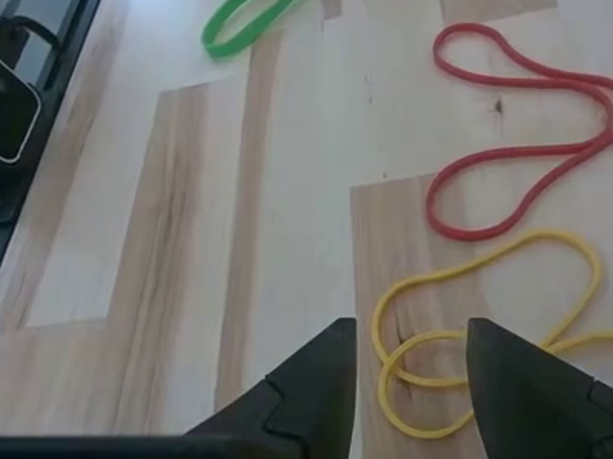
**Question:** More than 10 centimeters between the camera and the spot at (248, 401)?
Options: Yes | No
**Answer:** No

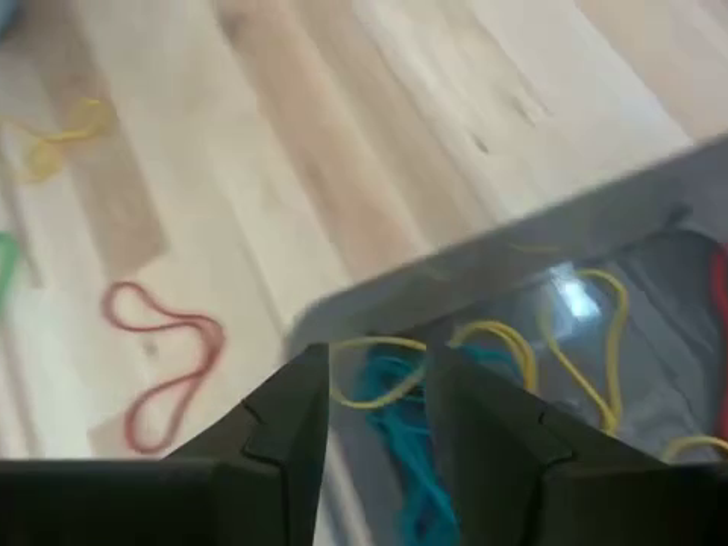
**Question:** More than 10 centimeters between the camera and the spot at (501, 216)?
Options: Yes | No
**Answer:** Yes

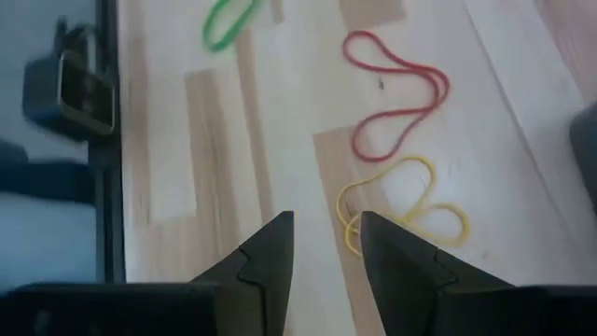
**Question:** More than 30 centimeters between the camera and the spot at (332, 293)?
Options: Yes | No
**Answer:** No

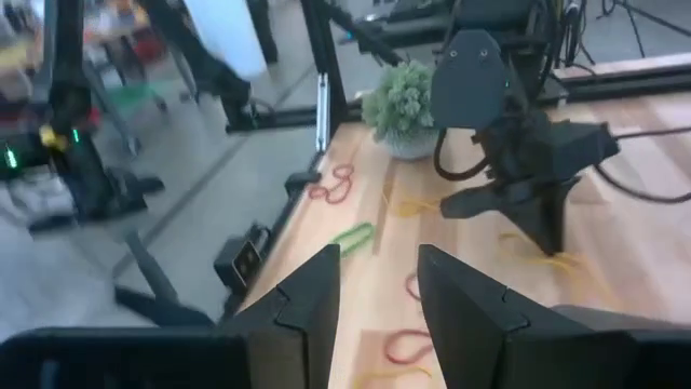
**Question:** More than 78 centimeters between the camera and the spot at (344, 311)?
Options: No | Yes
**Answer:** No

